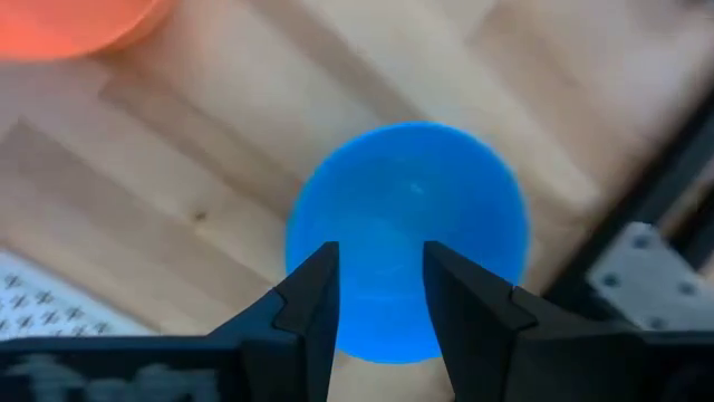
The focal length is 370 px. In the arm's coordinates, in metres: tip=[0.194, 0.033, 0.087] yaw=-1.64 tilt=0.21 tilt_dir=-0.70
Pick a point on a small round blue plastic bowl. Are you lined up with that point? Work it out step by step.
Small round blue plastic bowl: pixel (407, 228)
Spot straight below the gripper: (353, 200)
Offset right in the picture ≈ 0.034 m
Offset up in the picture ≈ -0.020 m
Picture right, in the arm's axes = (cos(yaw), sin(yaw)) = (cos(-1.64), sin(-1.64)) = (-0.069, -0.998)
Picture up, in the arm's axes = (-sin(yaw), cos(yaw)) = (0.998, -0.069)
Move = offset right × picture right + offset up × picture up = 0.034 × (-0.069, -0.998) + (-0.020) × (0.998, -0.069) = (-0.022, -0.033) m
New position = tip + move = (0.194, 0.033) + (-0.022, -0.033) = (0.172, 0.000) m
Length of the move = √((-0.022)² + (-0.033)²) = 0.040 m
Lined up (within 0.02 m)? 0.040 ≥ 0.02, so no
